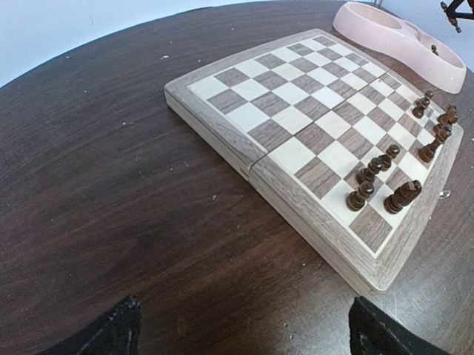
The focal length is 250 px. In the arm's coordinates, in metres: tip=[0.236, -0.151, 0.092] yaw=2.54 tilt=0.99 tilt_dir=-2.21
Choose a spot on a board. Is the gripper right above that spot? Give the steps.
Board: pixel (298, 110)
Where the gripper would land: (240, 319)
Offset right in the image ≈ 0.056 m
Offset up in the image ≈ 0.184 m
Image right, in the arm's axes = (cos(yaw), sin(yaw)) = (cos(2.54), sin(2.54)) = (-0.824, 0.566)
Image up, in the arm's axes = (-sin(yaw), cos(yaw)) = (-0.566, -0.824)
Move = offset right × image right + offset up × image up = 0.056 × (-0.824, 0.566) + 0.184 × (-0.566, -0.824) = (-0.150, -0.120) m
Goal = tip + move = (0.236, -0.151) + (-0.150, -0.120) = (0.086, -0.271) m
Distance to move = √((-0.150)² + (-0.120)²) = 0.192 m
Lined up (within 0.02 m)? 0.192 ≥ 0.02, so no
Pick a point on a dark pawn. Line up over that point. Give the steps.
Dark pawn: pixel (356, 200)
Where the gripper would land: (240, 319)
Offset right in the image ≈ 0.088 m
Offset up in the image ≈ 0.081 m
Image right, in the arm's axes = (cos(yaw), sin(yaw)) = (cos(2.54), sin(2.54)) = (-0.824, 0.566)
Image up, in the arm's axes = (-sin(yaw), cos(yaw)) = (-0.566, -0.824)
Move = offset right × image right + offset up × image up = 0.088 × (-0.824, 0.566) + 0.081 × (-0.566, -0.824) = (-0.118, -0.017) m
Goal = tip + move = (0.236, -0.151) + (-0.118, -0.017) = (0.118, -0.168) m
Distance to move = √((-0.118)² + (-0.017)²) = 0.119 m
Lined up before moving (within 0.02 m)? 0.119 ≥ 0.02, so no
